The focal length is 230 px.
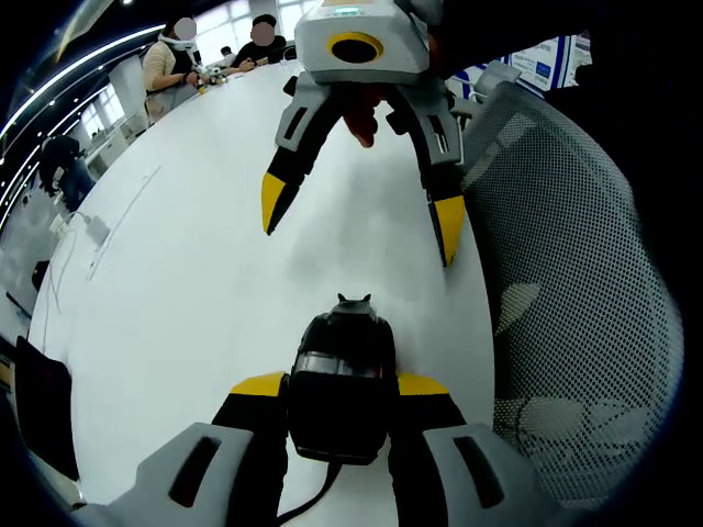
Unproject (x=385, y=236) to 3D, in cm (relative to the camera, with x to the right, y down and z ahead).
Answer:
(3.8, -3.1, 22.7)

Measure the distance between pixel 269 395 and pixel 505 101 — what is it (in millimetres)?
358

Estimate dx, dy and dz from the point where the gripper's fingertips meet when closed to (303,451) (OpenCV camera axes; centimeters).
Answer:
(-2.2, 2.2, -3.8)

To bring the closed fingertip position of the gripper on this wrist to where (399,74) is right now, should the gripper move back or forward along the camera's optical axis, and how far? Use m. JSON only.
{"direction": "back", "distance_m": 0.019}

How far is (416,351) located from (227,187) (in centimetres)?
31.5

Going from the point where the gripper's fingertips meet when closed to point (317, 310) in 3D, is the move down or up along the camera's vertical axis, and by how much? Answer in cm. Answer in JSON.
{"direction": "up", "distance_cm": 2.4}

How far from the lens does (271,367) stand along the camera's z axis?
0.167 meters

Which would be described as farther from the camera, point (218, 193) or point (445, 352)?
point (218, 193)

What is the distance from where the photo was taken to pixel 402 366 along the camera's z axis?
164mm

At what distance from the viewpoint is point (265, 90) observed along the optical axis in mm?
592

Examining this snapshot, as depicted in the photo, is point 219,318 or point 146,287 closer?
point 219,318

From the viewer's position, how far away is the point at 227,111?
0.513m

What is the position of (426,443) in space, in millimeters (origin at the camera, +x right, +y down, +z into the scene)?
(24, 53, 53)

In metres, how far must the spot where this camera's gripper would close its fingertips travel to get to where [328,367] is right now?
0.038

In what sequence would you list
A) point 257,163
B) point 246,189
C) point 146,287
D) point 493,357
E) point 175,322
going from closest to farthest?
point 493,357 → point 175,322 → point 146,287 → point 246,189 → point 257,163

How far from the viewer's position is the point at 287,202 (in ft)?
0.575

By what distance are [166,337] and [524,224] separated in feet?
1.244

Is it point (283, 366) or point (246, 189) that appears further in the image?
point (246, 189)

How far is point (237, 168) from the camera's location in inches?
12.37

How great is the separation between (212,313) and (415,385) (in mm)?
187

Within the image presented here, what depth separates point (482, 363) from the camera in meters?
0.157

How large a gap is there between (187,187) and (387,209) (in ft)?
1.069

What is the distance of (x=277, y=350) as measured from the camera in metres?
0.174

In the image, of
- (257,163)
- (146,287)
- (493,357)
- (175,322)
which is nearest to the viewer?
(493,357)

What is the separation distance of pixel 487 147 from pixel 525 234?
131mm

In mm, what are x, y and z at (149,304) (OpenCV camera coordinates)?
(-230, 43, 198)

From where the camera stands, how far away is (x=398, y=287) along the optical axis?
198 mm
